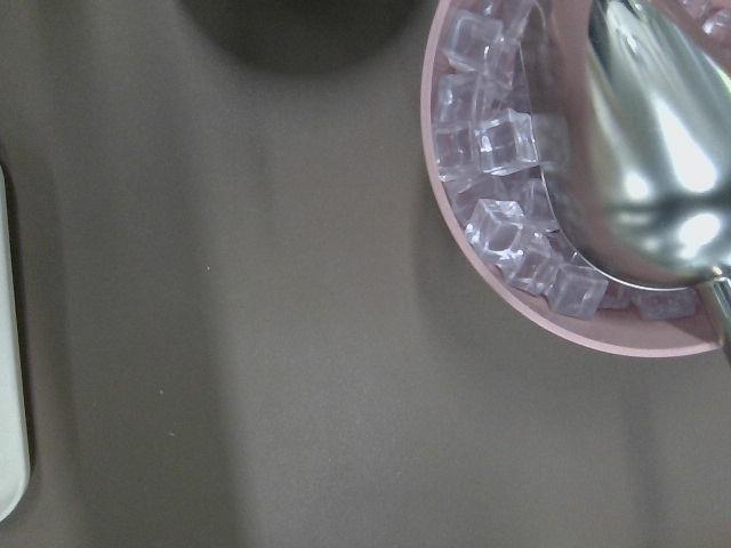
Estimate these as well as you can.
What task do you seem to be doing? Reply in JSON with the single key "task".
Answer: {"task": "scooping clear ice-like cubes from a pink container"}
Range to the metal scoop at column 652, row 171, in cm?
Answer: 20.7 cm
Between the spot at pixel column 347, row 27 and the metal scoop at column 652, row 171, what's the distance, in cm?
Answer: 17.0 cm
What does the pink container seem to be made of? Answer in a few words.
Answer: Probably plastic.
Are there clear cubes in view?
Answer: Yes, there are several clear cubes in view.
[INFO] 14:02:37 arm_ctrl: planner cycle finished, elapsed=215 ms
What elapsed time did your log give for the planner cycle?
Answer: The log gave an elapsed time of 215 ms.
